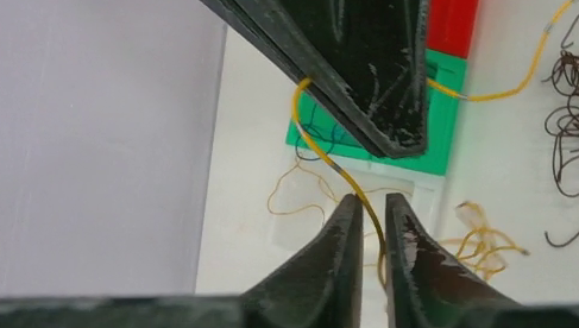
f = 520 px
Where along the depth axis is the spot at pixel (x=1, y=185), counting from the camera (centimetres)?
Answer: 65.9 cm
For this image, determine the depth of the spot at pixel (x=183, y=166). In centimetres, please.
Answer: 81.7 cm
Where along the depth axis is the spot at pixel (x=375, y=115), counting from the camera (centimetres)?
Answer: 12.7 cm
